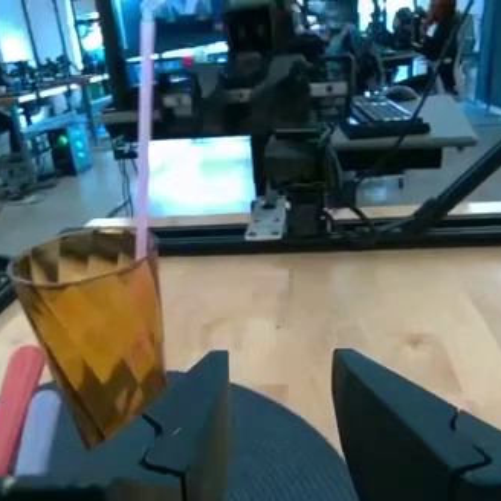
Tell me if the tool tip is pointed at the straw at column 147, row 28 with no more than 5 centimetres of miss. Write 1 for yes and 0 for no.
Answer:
0
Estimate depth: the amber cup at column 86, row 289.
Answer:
27.1 centimetres.
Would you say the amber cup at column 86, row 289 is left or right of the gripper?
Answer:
Left.
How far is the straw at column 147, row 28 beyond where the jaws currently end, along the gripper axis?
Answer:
21.1 centimetres.
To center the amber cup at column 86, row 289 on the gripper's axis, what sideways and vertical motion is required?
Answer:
9.1 centimetres to the left and 4.2 centimetres down.
